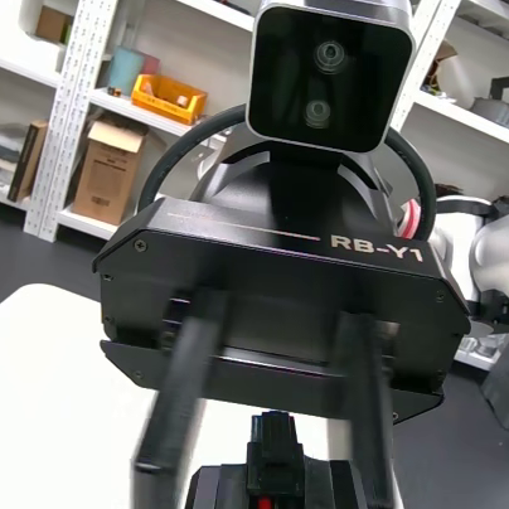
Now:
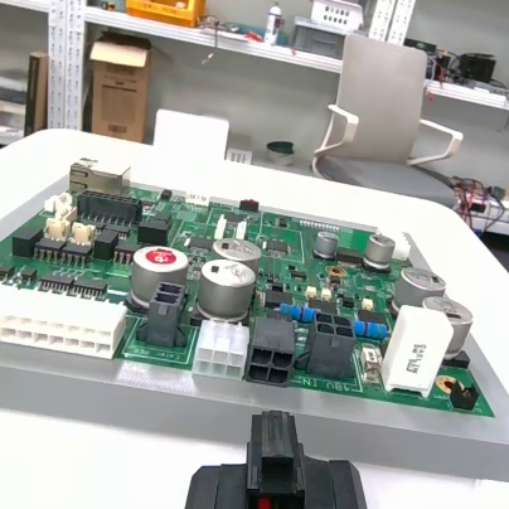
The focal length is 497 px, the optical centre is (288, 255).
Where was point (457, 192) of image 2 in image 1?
hidden
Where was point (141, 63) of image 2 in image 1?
[135, 149]
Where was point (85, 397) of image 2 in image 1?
out of view
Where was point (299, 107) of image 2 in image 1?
hidden
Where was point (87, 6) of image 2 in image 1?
[94, 89]
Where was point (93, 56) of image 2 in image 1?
[91, 134]
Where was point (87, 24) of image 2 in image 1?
[91, 105]
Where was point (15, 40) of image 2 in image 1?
[20, 98]
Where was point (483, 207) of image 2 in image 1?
hidden
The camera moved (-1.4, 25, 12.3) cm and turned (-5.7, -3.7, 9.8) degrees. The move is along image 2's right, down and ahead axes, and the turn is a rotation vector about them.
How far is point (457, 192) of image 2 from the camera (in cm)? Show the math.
Match in image 1: hidden, so can't triangulate
Estimated depth: about 281.6 cm
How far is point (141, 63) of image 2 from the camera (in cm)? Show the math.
Match in image 1: (135, 149)
Lens distortion: small
With the camera's turn undone = (135, 149) rotated by (5.7, 3.7, -9.8) degrees = (146, 124)
Shift in y = 124 - 63 = 61 px
Pixels from centre = 124 - 255 = -131 px
Depth = (focal length * move down - pixels from centre * move ahead) / shift = (497 * 25 - (-131) * 12.3) / 61 = (12425 - (-1611.3)) / 61 = 14036.3 / 61 = 230.1 cm
